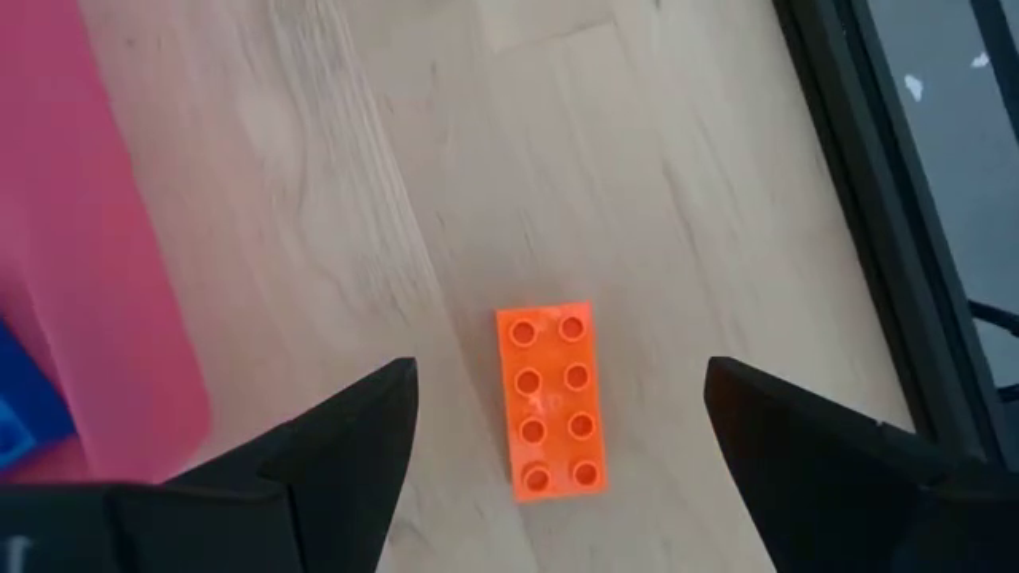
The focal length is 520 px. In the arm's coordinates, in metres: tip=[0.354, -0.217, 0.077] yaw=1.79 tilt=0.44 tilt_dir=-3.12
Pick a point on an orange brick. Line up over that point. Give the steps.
Orange brick: pixel (550, 401)
Spot straight below the gripper: (530, 359)
Gap right in the image ≈ 0.007 m
Gap up in the image ≈ -0.014 m
Image right, in the arm's axes = (cos(yaw), sin(yaw)) = (cos(1.79), sin(1.79)) = (-0.217, 0.976)
Image up, in the arm's axes = (-sin(yaw), cos(yaw)) = (-0.976, -0.217)
Move = gap right × image right + gap up × image up = 0.007 × (-0.217, 0.976) + (-0.014) × (-0.976, -0.217) = (0.012, 0.010) m
New position = tip + move = (0.354, -0.217) + (0.012, 0.010) = (0.366, -0.207) m
Distance to move = √(0.012² + 0.010²) = 0.016 m
Already lined up (within 0.02 m)? 0.016 < 0.02, so yes
